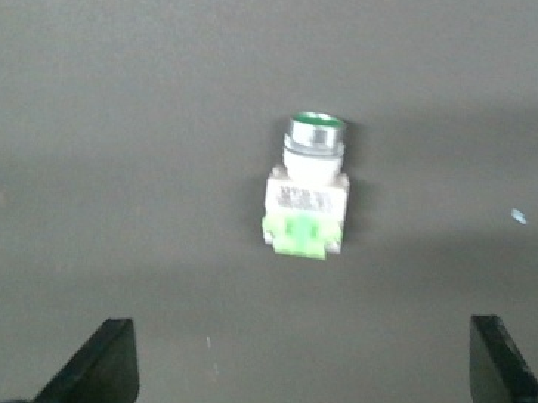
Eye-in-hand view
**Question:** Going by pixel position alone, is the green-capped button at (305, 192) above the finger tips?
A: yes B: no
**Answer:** A

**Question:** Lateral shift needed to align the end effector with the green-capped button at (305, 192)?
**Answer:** left: 0.006 m

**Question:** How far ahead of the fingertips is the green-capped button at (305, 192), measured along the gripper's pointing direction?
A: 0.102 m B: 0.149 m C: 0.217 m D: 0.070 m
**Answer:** A

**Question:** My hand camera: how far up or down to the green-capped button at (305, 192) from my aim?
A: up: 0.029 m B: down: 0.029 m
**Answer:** A

